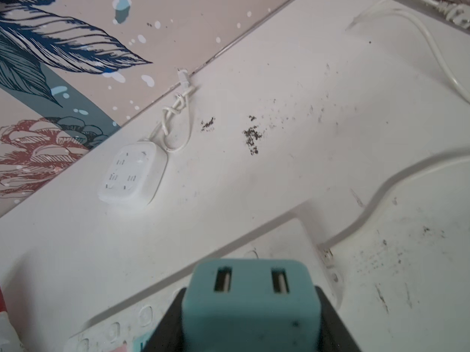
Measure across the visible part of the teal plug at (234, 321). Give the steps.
Real size ≈ 3.9 cm
Endpoints: (181, 321), (320, 321)
Size in the image = 320 − 181 = 139 px
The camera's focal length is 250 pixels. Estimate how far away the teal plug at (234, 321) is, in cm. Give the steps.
Distance = focal length × real size / size in the image = 250 × 3.9 / 139 = 7.0 cm
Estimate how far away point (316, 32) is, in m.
0.413
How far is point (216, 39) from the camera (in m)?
0.523
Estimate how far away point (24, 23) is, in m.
0.399
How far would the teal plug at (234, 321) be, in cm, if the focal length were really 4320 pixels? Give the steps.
Distance = focal length × real size / size in the image = 4320 × 3.9 / 139 = 121.2 cm
